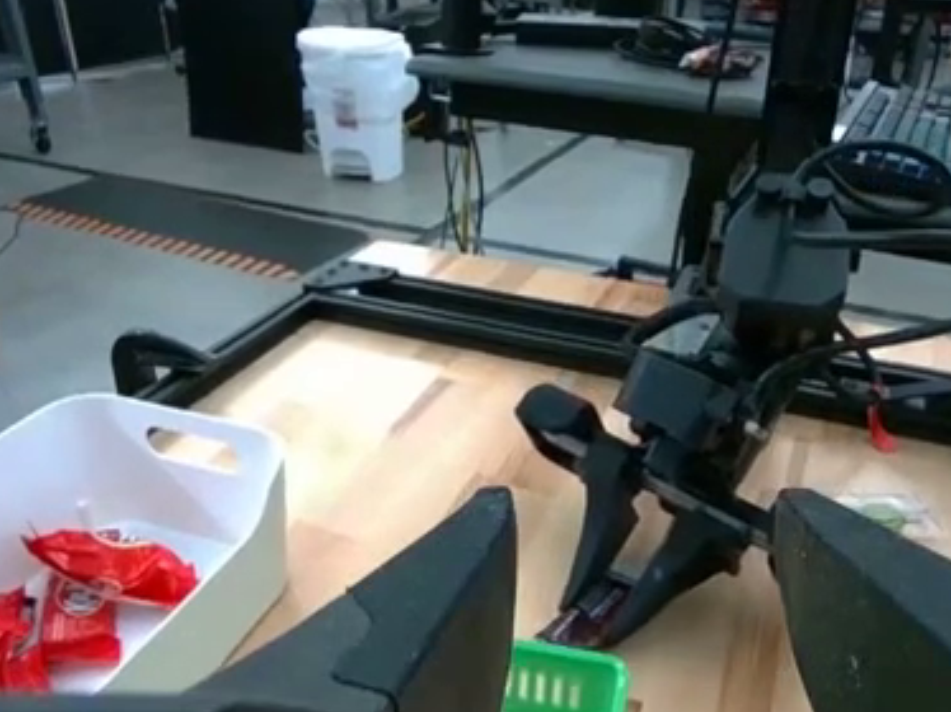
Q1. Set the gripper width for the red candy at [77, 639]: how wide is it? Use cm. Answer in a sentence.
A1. To grasp the red candy at [77, 639], the gripper must open about 3.2cm.

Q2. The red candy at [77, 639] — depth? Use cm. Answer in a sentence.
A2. Measured from the camera, the red candy at [77, 639] is 37.1cm away.

